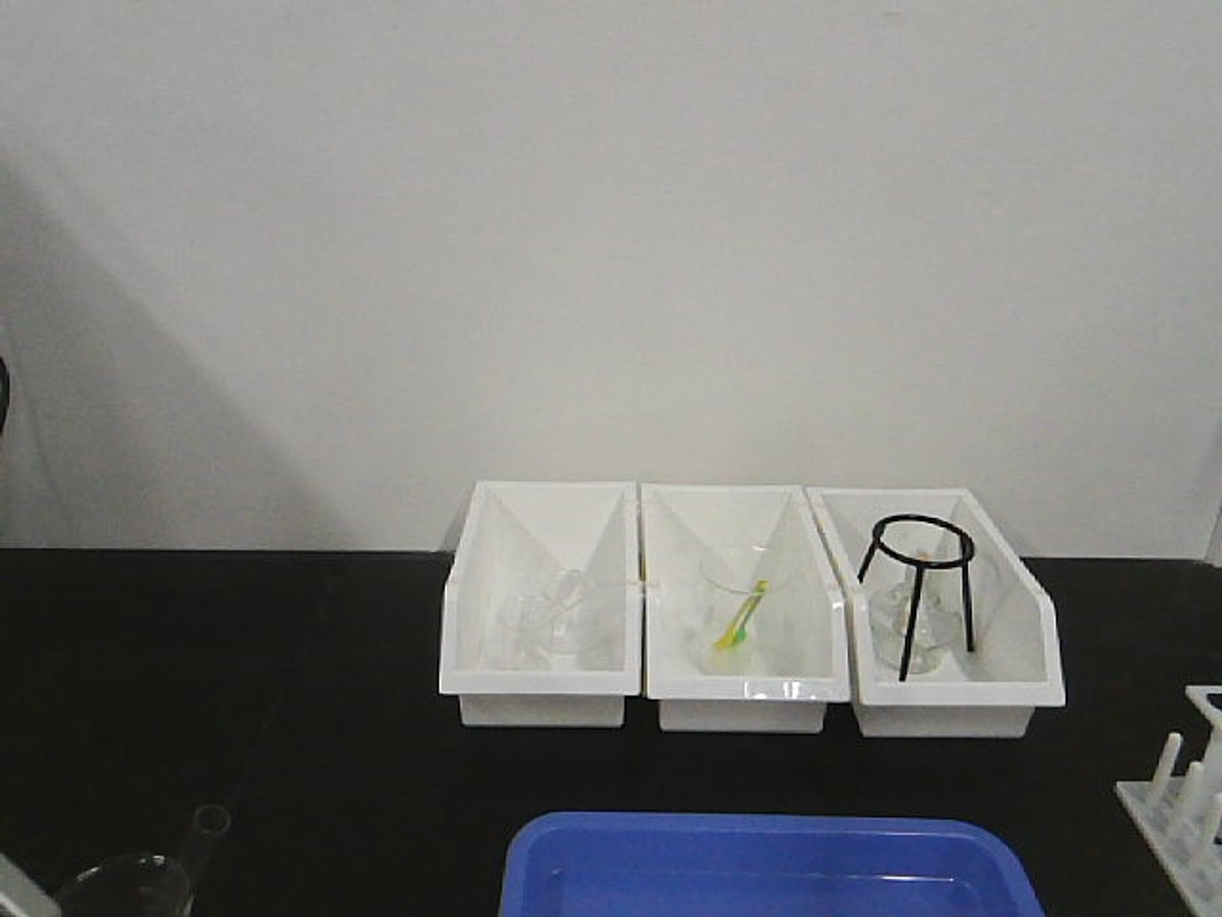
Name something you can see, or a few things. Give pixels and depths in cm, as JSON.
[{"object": "green plastic spatula", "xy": [737, 631], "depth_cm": 83.1}, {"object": "black wire tripod stand", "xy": [875, 547], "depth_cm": 89.0}, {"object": "small beaker in middle bin", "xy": [728, 574], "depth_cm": 90.5}]
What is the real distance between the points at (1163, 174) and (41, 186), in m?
1.004
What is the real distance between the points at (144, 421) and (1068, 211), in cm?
91.1
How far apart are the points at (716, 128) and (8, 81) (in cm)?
61.5
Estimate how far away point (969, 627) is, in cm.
84.6
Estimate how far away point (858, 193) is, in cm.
84.7
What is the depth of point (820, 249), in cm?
86.5
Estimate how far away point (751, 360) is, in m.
0.909
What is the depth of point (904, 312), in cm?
89.1
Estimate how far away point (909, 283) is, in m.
0.881
